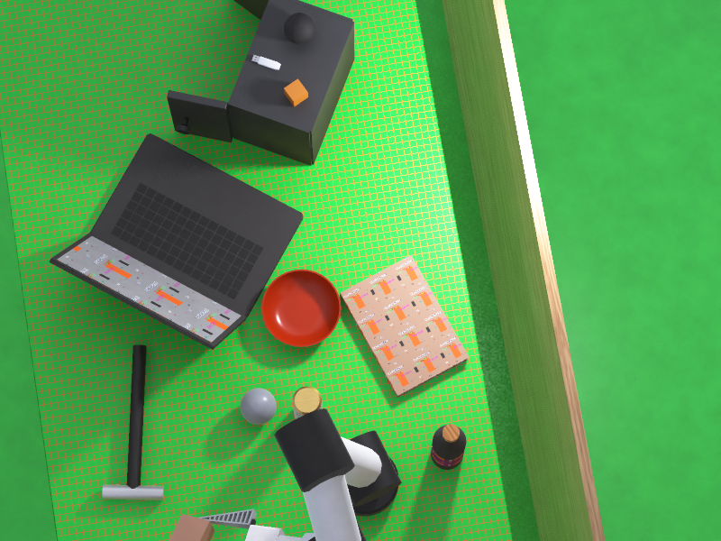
Prompt: So how far away from us is the bowl at pixel (301, 307) in this picture, in meters?
Response: 4.96m

Prompt: How far is the plug at pixel (266, 62) away from the bottle at pixel (448, 446), in meters?
Response: 0.77m

Prompt: Camera distance of the bottle at pixel (448, 446), in meters?
Response: 4.73m

Prompt: What's the distance to the block at pixel (296, 92) from the camera position, in meters?
Response: 4.79m

Prompt: How far from the camera would you say pixel (432, 30) is, in meters?
Response: 5.93m

Prompt: Let me know the depth of the plug at pixel (266, 62). Measure in meters.
Response: 4.83m

Prompt: Say how far the block at pixel (296, 92) is from the bowl at pixel (301, 307). Measure in meters.
Response: 0.42m

